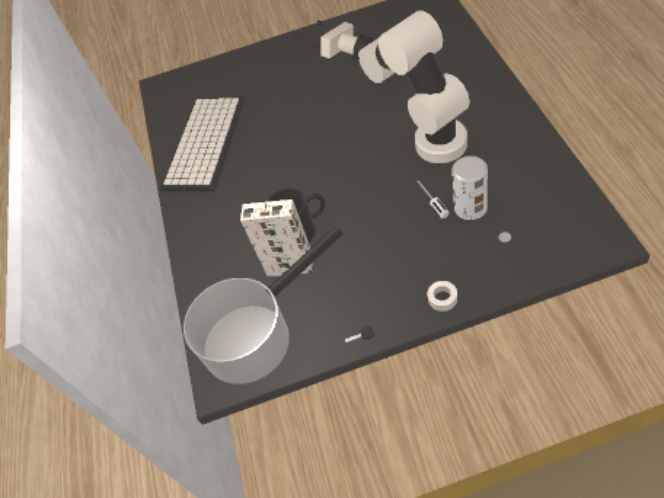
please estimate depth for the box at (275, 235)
About 1.20 meters.

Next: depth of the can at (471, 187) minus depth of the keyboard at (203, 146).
About -0.34 meters.

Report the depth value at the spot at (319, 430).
About 1.78 meters.

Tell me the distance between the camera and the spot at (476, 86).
About 1.52 meters.

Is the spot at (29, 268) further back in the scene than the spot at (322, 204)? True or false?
False.

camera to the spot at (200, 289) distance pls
About 1.32 meters.

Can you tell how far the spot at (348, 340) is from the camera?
About 1.18 meters.

